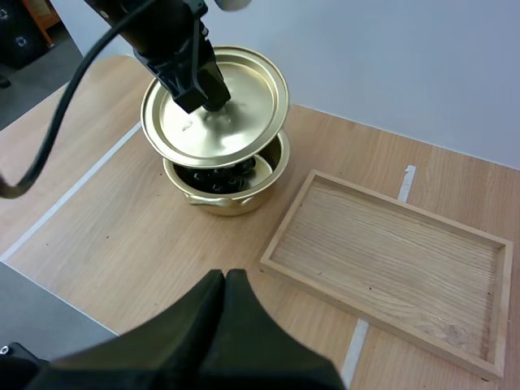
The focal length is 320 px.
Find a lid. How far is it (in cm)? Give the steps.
Pixel: (203, 138)
Opposite edges: (153, 145), (281, 75)
Apparent span = √((281 − 153)² + (145 − 75)²) = 146 px
Physical span ≈ 16.8 cm
Distance from the camera = focal length × physical span / apparent span = 320 × 16.8 / 146 = 36.8 cm
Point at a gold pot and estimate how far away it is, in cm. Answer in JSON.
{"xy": [273, 158], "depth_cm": 43.8}
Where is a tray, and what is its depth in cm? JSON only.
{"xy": [423, 275], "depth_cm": 37.1}
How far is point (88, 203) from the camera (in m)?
0.462
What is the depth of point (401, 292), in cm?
36.1
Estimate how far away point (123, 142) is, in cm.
53.3
